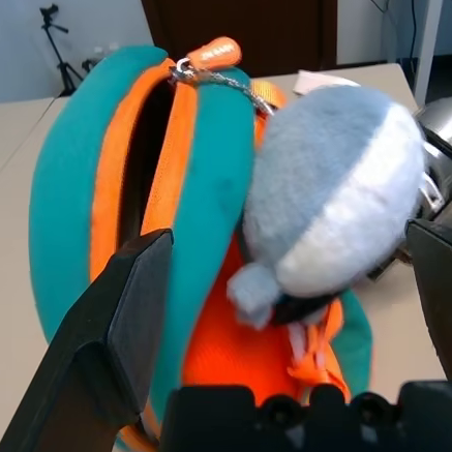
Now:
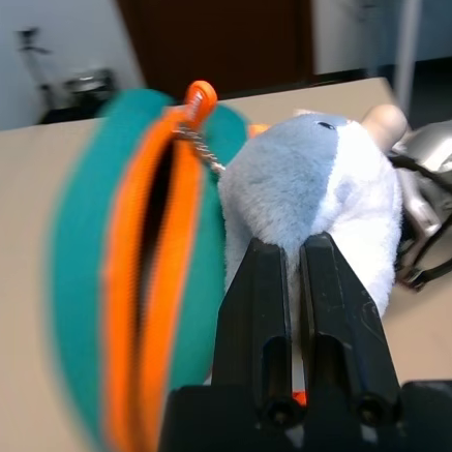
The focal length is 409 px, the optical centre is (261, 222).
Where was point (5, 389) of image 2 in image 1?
[0, 348]
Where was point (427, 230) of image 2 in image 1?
[432, 205]
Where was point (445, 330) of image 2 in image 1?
hidden
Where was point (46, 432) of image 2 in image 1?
hidden
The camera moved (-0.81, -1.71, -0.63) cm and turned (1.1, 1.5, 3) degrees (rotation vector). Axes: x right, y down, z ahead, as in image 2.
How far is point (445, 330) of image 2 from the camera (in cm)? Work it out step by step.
Same point in image 1: hidden, so can't triangulate
Depth by eye: about 35.0 cm
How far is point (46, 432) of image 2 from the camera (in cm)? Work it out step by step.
Same point in image 1: hidden, so can't triangulate
Depth by eye: about 32.4 cm
